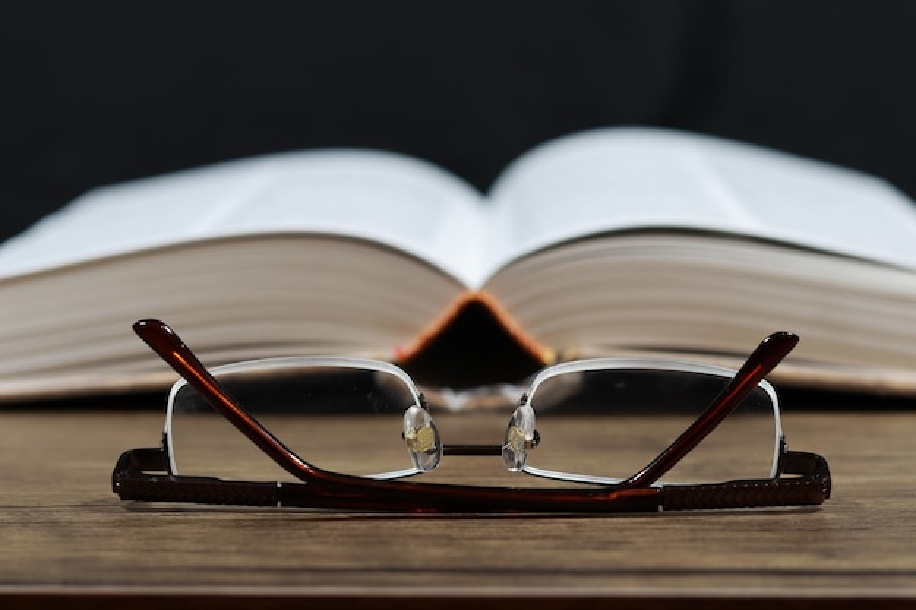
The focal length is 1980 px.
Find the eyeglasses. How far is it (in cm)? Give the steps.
Position in the image: (411, 438)
Endpoints: (125, 455), (827, 467)
Span in the image = sqrt((827 - 125)^2 + (467 - 455)^2) = 702 px
Physical span: about 13.7 cm
Depth = focal length * physical span / span in the image = 1980 * 13.7 / 702 = 38.6 cm
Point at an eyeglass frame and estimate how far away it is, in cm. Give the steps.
Position in the image: (445, 495)
Endpoints: (123, 454), (826, 471)
Span in the image = sqrt((826 - 123)^2 + (471 - 454)^2) = 703 px
Physical span: about 13.1 cm
Depth = focal length * physical span / span in the image = 1980 * 13.1 / 703 = 36.9 cm
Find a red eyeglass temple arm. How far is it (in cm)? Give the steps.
Position in the image: (215, 392)
Endpoints: (139, 321), (315, 474)
Span in the image = sqrt((315 - 139)^2 + (474 - 321)^2) = 233 px
Physical span: about 4.4 cm
Depth = focal length * physical span / span in the image = 1980 * 4.4 / 233 = 37.4 cm
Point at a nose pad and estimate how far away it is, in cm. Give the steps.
Position in the image: (422, 439)
Endpoints: (413, 405), (429, 470)
Span in the image = sqrt((429 - 413)^2 + (470 - 405)^2) = 67 px
Physical span: about 1.3 cm
Depth = focal length * physical span / span in the image = 1980 * 1.3 / 67 = 38.4 cm
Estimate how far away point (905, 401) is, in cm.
47.5
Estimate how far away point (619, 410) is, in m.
0.404
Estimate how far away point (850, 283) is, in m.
0.461
